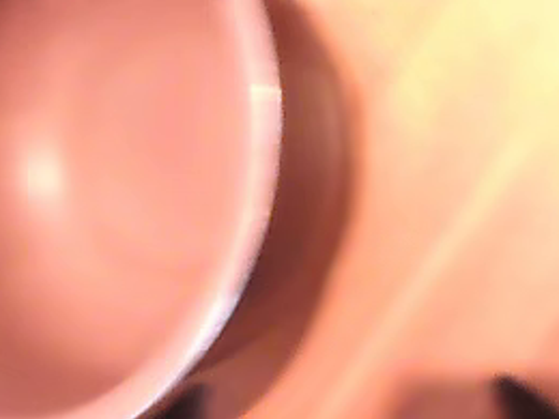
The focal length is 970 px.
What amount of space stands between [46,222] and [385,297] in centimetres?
12.5

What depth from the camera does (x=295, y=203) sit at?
35.4cm

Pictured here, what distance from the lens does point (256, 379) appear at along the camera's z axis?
362 mm

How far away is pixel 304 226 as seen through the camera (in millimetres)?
353

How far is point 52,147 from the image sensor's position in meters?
0.357

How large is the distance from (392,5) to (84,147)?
4.84 inches

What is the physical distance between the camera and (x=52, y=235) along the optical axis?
35.2 centimetres

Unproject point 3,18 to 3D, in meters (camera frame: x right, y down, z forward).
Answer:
(-0.094, -0.066, 0.335)

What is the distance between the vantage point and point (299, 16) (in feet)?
1.161

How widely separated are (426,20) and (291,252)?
0.316 feet

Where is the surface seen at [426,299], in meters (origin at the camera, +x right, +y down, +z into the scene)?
(0.051, 0.031, 0.334)

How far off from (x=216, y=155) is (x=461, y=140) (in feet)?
0.281

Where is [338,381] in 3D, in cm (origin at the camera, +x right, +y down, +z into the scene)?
(2.1, 6.1, 34.8)

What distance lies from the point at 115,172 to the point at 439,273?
0.123 m

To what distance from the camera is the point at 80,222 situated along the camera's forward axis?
0.355 meters

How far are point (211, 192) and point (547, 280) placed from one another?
0.119 m

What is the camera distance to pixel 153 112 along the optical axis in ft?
1.155

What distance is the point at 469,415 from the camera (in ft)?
1.074
